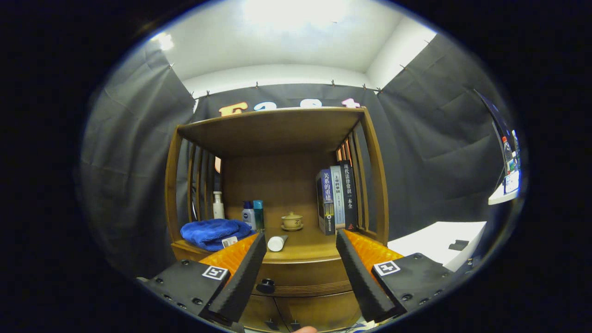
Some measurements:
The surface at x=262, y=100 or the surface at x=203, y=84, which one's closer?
The surface at x=262, y=100.
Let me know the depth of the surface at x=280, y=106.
1.27 m.
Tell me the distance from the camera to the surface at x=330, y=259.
0.27 m.
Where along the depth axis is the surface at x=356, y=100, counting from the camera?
1.36 m.
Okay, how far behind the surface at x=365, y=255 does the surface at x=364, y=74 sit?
2.04 m.
